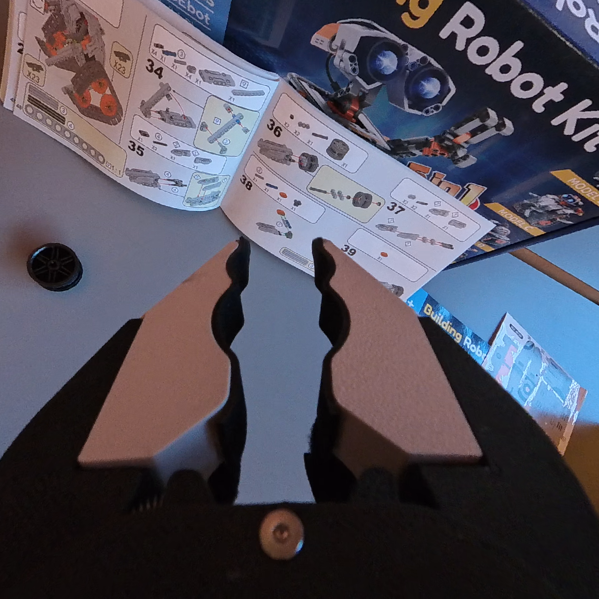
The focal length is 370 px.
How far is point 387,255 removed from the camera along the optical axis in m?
0.304

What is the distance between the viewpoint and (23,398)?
24.5 cm

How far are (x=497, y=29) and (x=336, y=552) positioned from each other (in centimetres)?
20.4

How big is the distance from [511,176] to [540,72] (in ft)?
0.224

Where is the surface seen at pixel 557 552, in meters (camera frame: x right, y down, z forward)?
(0.035, 0.035, 0.056)

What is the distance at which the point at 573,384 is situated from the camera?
435 millimetres

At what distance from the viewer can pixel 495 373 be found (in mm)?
395

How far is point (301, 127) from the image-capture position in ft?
0.783

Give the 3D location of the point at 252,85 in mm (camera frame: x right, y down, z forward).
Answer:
(-30, -134, 220)

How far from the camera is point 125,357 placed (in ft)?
0.272

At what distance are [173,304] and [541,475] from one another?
8.5 cm

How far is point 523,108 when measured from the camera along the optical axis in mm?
187

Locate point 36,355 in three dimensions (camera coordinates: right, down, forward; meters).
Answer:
(-0.181, 0.036, 0.251)

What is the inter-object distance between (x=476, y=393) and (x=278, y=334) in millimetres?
247

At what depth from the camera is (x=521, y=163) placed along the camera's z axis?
21.6cm

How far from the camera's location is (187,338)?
0.088m
